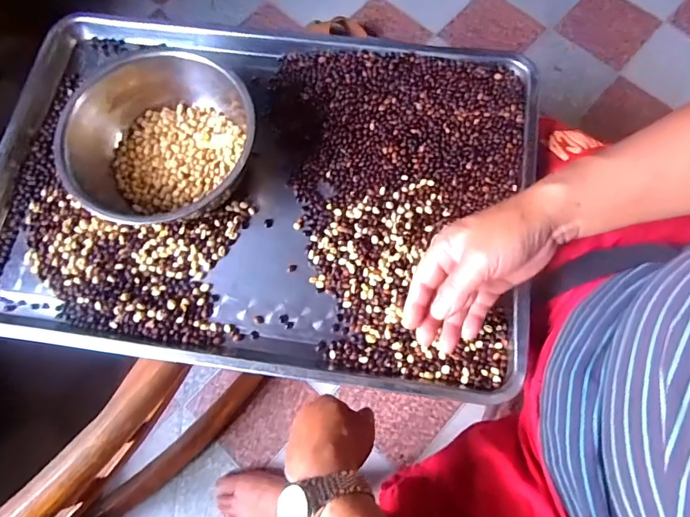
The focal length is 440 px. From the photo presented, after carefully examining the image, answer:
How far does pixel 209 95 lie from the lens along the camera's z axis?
1.651 feet

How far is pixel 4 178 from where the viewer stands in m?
0.538

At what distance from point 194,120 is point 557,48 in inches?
33.87

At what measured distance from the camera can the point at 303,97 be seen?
0.521 meters

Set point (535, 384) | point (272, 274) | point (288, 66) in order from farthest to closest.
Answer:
point (288, 66) > point (272, 274) > point (535, 384)

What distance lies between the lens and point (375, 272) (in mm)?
447

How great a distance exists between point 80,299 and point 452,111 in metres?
0.444

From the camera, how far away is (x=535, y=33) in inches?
39.96

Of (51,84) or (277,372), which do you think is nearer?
(277,372)

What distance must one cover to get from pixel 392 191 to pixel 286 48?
230 mm

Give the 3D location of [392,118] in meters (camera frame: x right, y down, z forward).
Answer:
(0.054, -0.159, 0.497)

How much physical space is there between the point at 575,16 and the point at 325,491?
110.3 centimetres

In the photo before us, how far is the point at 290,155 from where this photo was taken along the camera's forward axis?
1.693 feet

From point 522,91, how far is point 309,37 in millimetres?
262

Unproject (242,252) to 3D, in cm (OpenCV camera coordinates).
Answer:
(-11.0, -0.7, 48.5)

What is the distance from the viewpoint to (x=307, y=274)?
47.0 cm

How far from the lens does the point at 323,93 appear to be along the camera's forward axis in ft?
1.689

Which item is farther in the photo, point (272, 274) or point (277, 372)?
point (272, 274)

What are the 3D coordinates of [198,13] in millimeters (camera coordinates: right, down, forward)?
(-375, -629, 1144)

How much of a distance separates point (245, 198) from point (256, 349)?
0.166 m

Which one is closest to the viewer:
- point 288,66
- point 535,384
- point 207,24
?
point 535,384

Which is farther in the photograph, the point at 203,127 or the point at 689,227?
the point at 203,127

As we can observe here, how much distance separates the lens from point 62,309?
0.476 metres
